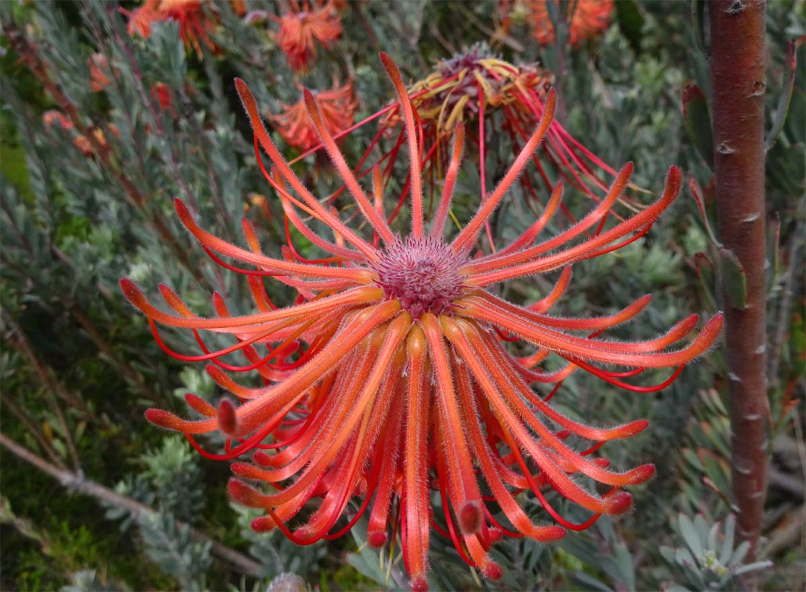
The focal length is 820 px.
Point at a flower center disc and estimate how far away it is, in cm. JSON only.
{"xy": [420, 275], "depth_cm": 14.4}
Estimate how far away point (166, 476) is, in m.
0.24
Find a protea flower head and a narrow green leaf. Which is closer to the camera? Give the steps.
Protea flower head: pixel (494, 113), depth: about 21.5 cm
Narrow green leaf: pixel (784, 95), depth: about 15.3 cm
Depths: 15.3 < 21.5
Answer: narrow green leaf
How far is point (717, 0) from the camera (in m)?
0.14
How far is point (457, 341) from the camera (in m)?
0.14
